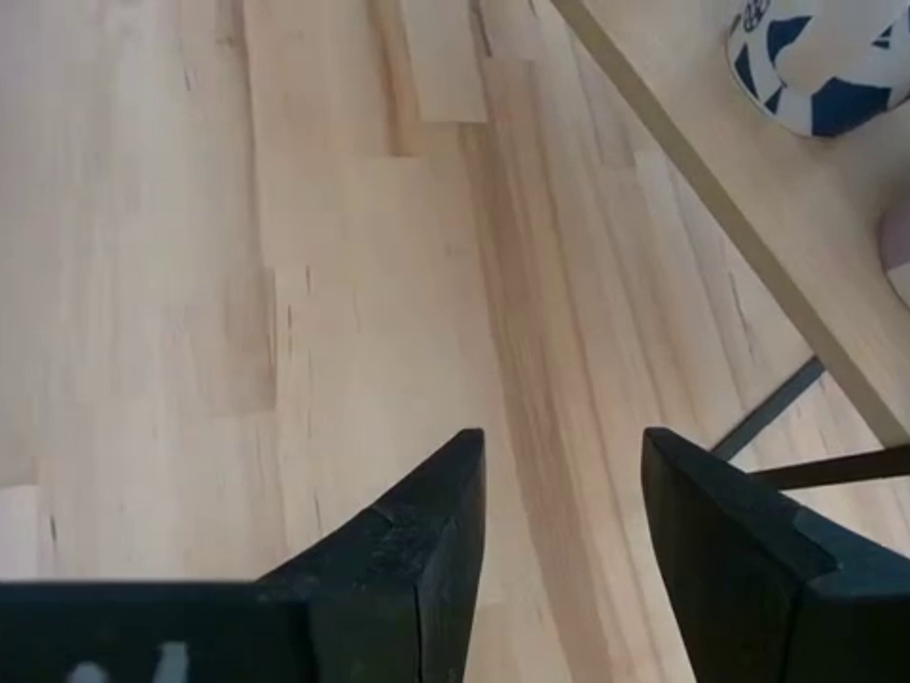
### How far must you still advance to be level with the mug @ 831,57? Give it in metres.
Looks like 0.123 metres.

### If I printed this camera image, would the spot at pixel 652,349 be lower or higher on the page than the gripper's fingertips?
The spot at pixel 652,349 is higher in the camera image.

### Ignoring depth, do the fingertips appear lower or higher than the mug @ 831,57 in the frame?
The fingertips are lower in the frame.

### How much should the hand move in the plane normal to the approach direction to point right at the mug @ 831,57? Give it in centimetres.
Move the gripper 9.2 centimetres to the right and 7.4 centimetres up.

